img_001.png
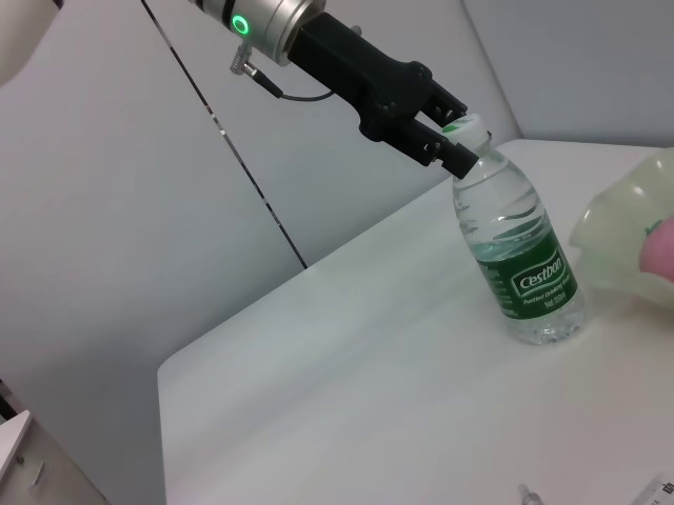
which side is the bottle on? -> Right
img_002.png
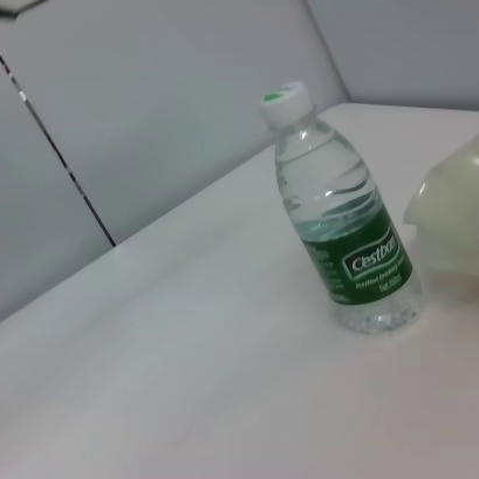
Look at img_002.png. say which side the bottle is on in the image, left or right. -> Right
